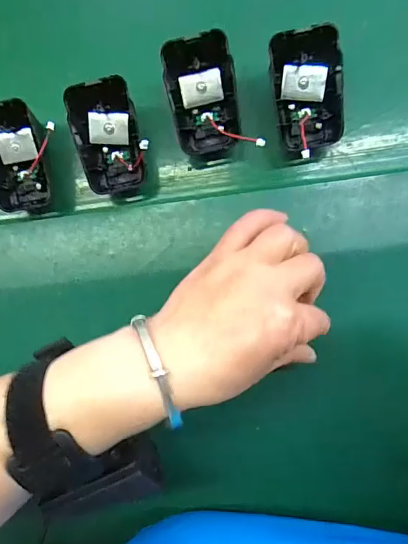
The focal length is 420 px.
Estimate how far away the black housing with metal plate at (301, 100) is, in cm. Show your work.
Edges: (290, 30), (310, 158)
Actual size ≈ 8.5 cm
Apparent size = sqrt((310 - 290)^2 + (158 - 30)^2) = 130 px
Depth = focal length * actual size / apparent size = 420 * 8.5 / 130 = 27.5 cm
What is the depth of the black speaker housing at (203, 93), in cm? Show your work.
Edges: (190, 37), (217, 160)
Actual size ≈ 8.6 cm
Apparent size = sqrt((217 - 190)^2 + (160 - 37)^2) = 126 px
Depth = focal length * actual size / apparent size = 420 * 8.6 / 126 = 28.7 cm
